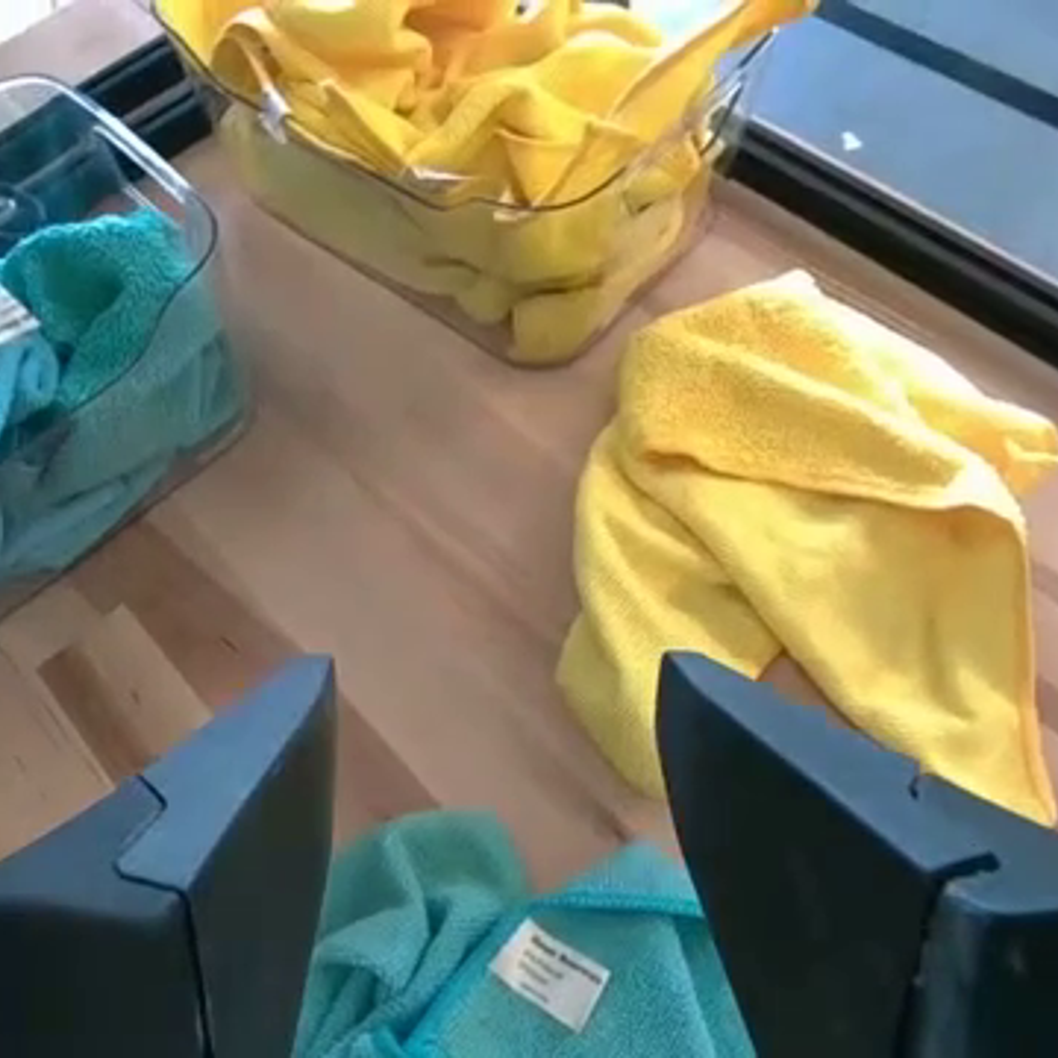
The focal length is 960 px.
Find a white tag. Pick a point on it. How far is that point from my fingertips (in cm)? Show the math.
Where the fingertips would meet: at (515, 692), depth: about 10.9 cm
White tag: at (542, 968), depth: about 29.7 cm
Ahead = object depth - fingertip depth = 29.7 - 10.9 = 18.8 cm
Right of the fingertips: about 2.7 cm
Down from the fingertips: about 11.9 cm
Distance = sqrt(ahead^2 + right^2 + down^2) = sqrt(18.8^2 + 2.7^2 + 11.9^2) = 22.4 cm
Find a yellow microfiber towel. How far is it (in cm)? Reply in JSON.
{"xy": [809, 471], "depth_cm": 37.1}
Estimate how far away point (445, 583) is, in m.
0.391
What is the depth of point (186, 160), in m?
0.544
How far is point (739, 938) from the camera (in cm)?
8.6
